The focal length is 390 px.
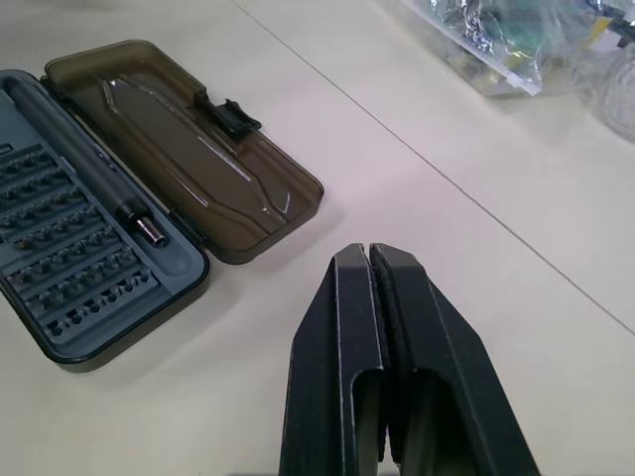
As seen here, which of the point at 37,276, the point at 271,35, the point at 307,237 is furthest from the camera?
the point at 271,35

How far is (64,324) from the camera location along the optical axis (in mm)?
175

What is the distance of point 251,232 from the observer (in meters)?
0.230

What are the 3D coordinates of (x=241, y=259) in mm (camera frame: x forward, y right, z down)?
(218, -40, 12)

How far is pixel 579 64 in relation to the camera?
409mm

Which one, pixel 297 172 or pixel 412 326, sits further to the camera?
pixel 297 172

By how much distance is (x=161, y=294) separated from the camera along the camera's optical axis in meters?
0.196

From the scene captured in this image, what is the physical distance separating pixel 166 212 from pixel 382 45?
0.318 m

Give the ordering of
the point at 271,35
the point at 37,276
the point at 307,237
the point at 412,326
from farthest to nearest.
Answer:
the point at 271,35 > the point at 307,237 > the point at 37,276 > the point at 412,326

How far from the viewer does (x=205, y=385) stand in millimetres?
180

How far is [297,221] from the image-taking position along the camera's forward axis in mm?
244

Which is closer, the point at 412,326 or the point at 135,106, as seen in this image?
the point at 412,326

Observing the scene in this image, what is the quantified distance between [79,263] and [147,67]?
0.186 meters

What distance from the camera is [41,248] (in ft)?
0.637

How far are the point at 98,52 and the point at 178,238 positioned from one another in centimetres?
18.5

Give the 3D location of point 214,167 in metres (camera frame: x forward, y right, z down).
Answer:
(0.256, -0.064, -0.046)

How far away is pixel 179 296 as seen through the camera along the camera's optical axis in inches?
7.68

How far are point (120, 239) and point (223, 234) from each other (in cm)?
5.4

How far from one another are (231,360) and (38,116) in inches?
7.43

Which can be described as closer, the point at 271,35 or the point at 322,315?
the point at 322,315

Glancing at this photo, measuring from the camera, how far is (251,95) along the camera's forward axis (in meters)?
0.320

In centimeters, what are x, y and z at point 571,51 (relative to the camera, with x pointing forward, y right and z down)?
(40.3, 27.0, -19.5)

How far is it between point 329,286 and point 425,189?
0.235m
